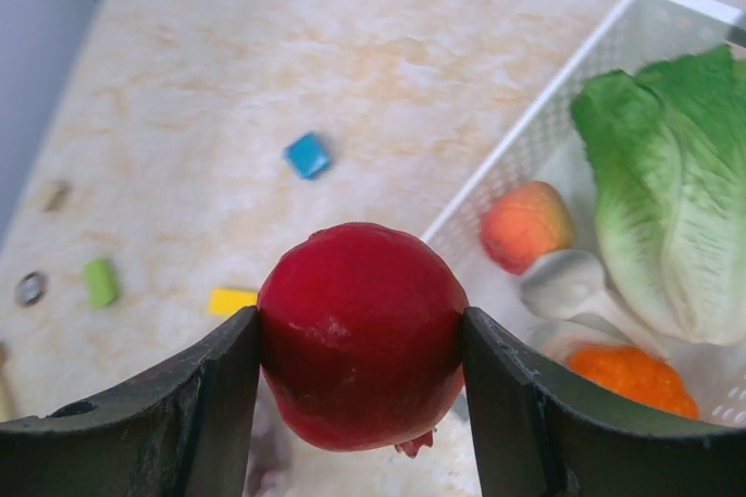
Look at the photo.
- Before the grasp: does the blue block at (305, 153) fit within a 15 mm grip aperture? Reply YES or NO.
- NO
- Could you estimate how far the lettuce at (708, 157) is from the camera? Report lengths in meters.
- The range from the camera to the lettuce at (708, 157) is 0.257 m.
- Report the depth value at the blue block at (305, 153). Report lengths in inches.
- From where the picture was taken, the blue block at (305, 153) is about 17.0 in away.
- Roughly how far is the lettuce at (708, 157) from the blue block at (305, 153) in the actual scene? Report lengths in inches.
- The estimated distance from the blue block at (305, 153) to the lettuce at (708, 157) is 12.1 in.
